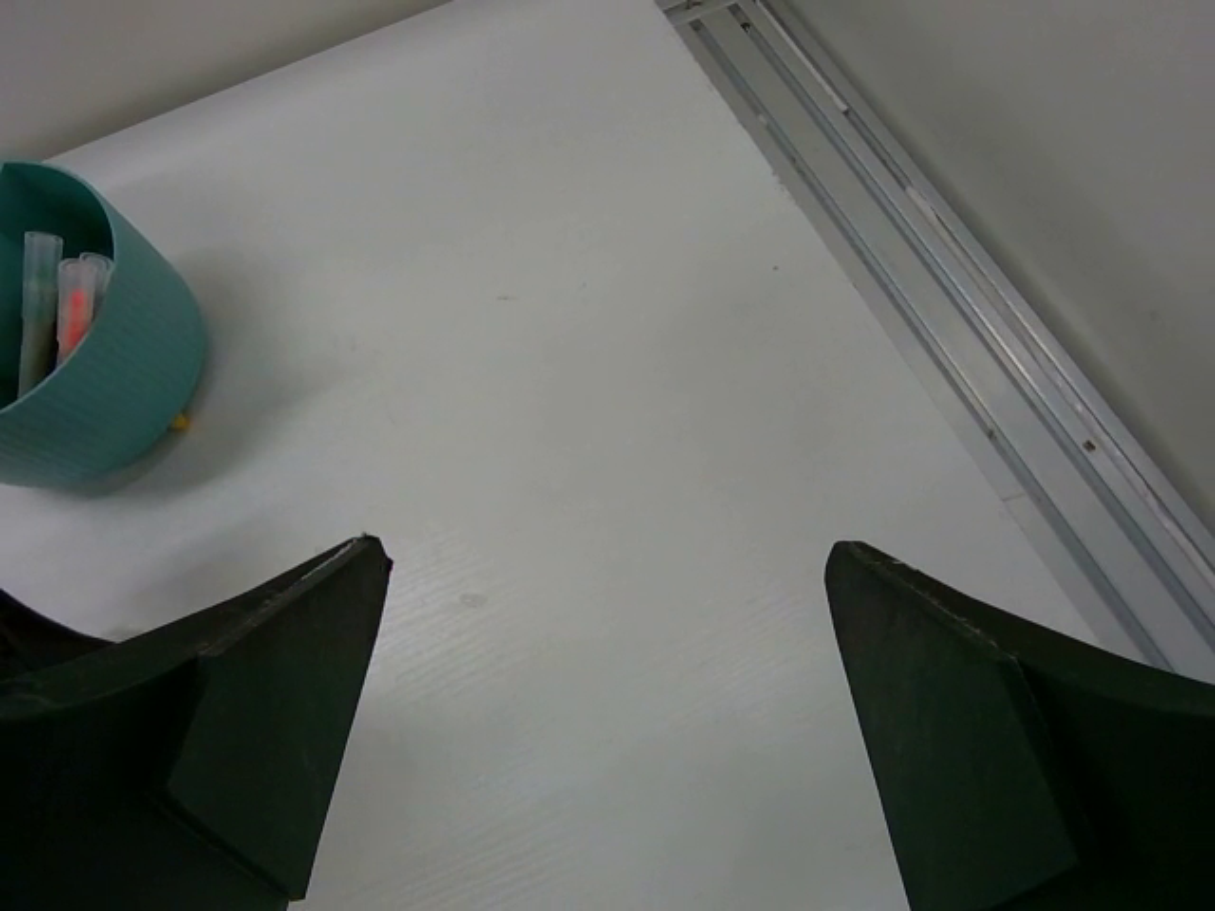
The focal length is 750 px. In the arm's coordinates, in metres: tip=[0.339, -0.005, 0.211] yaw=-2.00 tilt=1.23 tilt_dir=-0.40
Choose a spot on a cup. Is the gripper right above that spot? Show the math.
Cup: at (95, 361)
Spot straight below the gripper: (640, 663)
Gap right in the image: about -0.237 m
Gap up in the image: about 0.122 m
Image right, in the arm's axes = (cos(yaw), sin(yaw)) = (cos(-2.00), sin(-2.00)) = (-0.416, -0.909)
Image up, in the arm's axes = (-sin(yaw), cos(yaw)) = (0.909, -0.416)
Move = gap right * image right + gap up * image up = -0.237 * (-0.416, -0.909) + 0.122 * (0.909, -0.416) = (0.209, 0.165) m
Target = tip + move = (0.339, -0.005) + (0.209, 0.165) = (0.548, 0.160) m
Distance to move = sqrt(0.209^2 + 0.165^2) = 0.266 m
Lined up (within 0.02 m)? 0.266 >= 0.02, so no
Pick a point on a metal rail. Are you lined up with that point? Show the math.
Metal rail: at (950, 323)
Spot straight below the gripper: (640, 663)
Gap right in the image: about 0.177 m
Gap up in the image: about 0.185 m
Image right, in the arm's axes = (cos(yaw), sin(yaw)) = (cos(-2.00), sin(-2.00)) = (-0.416, -0.909)
Image up, in the arm's axes = (-sin(yaw), cos(yaw)) = (0.909, -0.416)
Move = gap right * image right + gap up * image up = 0.177 * (-0.416, -0.909) + 0.185 * (0.909, -0.416) = (0.095, -0.238) m
Target = tip + move = (0.339, -0.005) + (0.095, -0.238) = (0.434, -0.243) m
Distance to move = sqrt(0.095^2 + (-0.238)^2) = 0.256 m
Lined up (within 0.02 m)? 0.256 >= 0.02, so no
